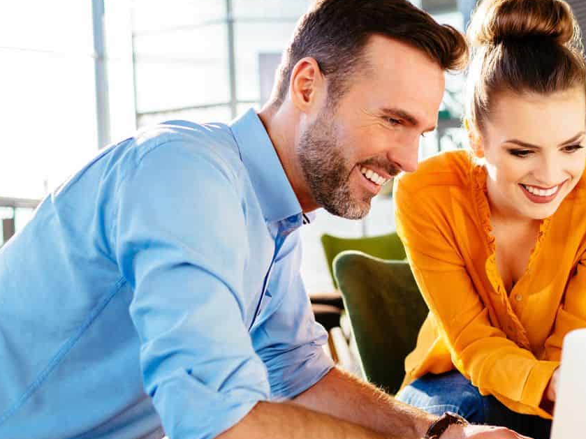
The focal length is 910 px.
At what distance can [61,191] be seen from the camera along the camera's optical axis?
1.23 meters

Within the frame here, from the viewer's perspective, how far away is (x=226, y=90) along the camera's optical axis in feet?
28.8

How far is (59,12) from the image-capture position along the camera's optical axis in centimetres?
837

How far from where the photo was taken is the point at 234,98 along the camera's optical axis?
8784mm

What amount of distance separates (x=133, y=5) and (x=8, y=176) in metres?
2.09

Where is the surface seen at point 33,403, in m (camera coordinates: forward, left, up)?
(1.18, 0.33, -0.23)

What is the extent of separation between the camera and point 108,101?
28.3 ft

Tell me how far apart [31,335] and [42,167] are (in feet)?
23.7

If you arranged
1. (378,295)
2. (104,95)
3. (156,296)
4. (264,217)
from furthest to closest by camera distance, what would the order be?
(104,95), (378,295), (264,217), (156,296)

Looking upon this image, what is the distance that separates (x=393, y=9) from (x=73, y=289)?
645mm

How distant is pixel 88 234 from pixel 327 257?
2648mm

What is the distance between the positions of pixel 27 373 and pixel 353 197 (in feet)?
1.82

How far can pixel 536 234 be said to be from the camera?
6.31 feet

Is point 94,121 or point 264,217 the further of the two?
point 94,121

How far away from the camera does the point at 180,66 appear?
877 centimetres

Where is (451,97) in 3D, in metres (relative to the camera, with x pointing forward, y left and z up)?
(9.05, -1.59, 1.23)

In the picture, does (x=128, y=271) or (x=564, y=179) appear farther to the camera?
(x=564, y=179)

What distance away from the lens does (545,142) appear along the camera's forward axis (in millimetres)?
1745

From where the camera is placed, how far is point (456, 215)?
1874 mm

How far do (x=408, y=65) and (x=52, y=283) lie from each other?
24.3 inches

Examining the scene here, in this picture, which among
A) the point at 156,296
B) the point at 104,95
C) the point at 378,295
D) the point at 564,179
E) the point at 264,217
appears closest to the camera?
the point at 156,296

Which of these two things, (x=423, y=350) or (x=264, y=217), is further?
(x=423, y=350)

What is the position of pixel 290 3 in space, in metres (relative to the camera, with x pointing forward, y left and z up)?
(8.95, 0.02, 2.12)
